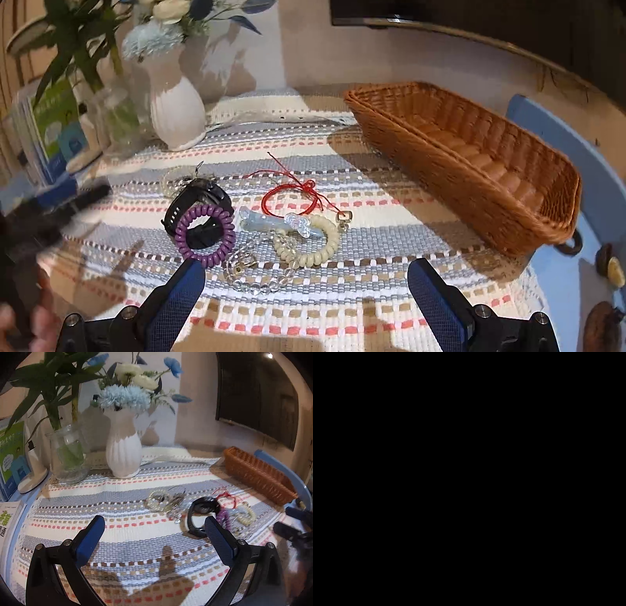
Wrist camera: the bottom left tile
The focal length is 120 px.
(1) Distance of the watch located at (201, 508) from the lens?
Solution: About 196 mm
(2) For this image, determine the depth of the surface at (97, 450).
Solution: About 370 mm
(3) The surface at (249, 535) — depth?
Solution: About 159 mm
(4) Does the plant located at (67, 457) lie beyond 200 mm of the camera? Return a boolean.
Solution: True
